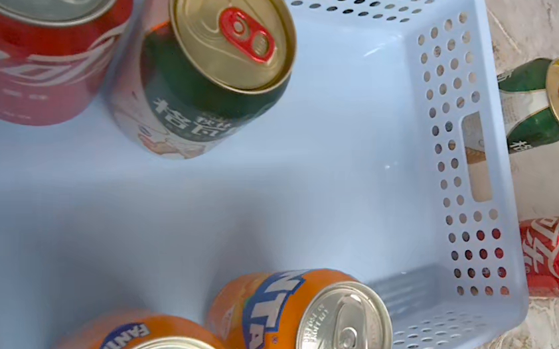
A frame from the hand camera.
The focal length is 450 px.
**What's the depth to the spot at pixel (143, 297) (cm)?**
27.6 cm

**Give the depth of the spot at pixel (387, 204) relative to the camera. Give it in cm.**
36.4 cm

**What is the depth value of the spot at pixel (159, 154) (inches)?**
11.3 in

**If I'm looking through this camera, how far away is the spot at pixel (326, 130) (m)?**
0.350 m

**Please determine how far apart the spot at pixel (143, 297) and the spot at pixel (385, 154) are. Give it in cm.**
20.7 cm

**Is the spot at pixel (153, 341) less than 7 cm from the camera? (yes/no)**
no

